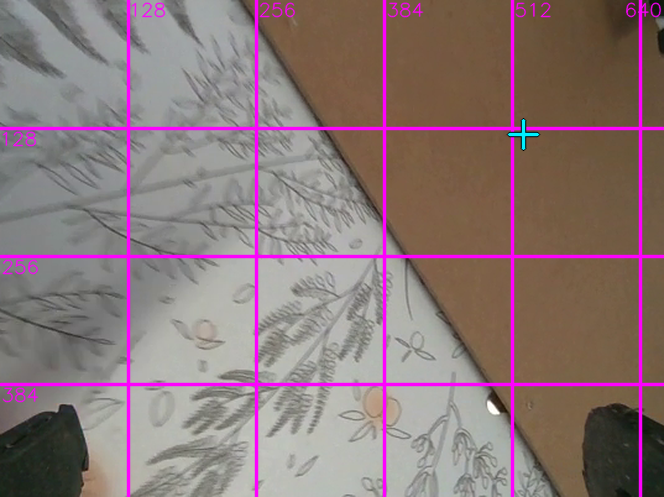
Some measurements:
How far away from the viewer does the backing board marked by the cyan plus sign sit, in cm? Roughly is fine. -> 26 centimeters
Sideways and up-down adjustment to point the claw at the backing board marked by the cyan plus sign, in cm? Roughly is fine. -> 9 centimeters to the right; 1 centimeter up
